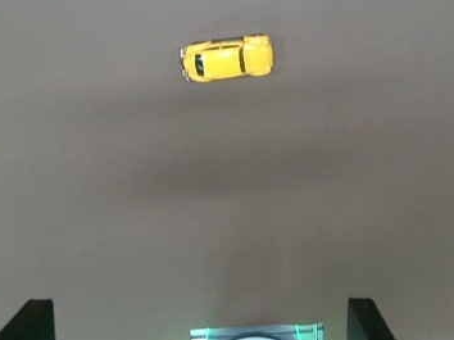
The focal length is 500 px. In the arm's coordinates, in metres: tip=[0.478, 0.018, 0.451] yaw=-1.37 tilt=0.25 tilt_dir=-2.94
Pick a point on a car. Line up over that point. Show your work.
Car: pixel (243, 55)
Where the gripper would land: (223, 49)
Error right in the image ≈ 0.023 m
Error up in the image ≈ -0.008 m
Image right, in the arm's axes = (cos(yaw), sin(yaw)) = (cos(-1.37), sin(-1.37)) = (0.199, -0.980)
Image up, in the arm's axes = (-sin(yaw), cos(yaw)) = (0.980, 0.199)
Move = error right * image right + error up * image up = 0.023 * (0.199, -0.980) + (-0.008) * (0.980, 0.199) = (-0.003, -0.024) m
Goal = tip + move = (0.478, 0.018) + (-0.003, -0.024) = (0.475, -0.006) m
Length of the move = sqrt((-0.003)^2 + (-0.024)^2) = 0.024 m
Lined up before the move (within 0.02 m)? 0.024 >= 0.02, so no
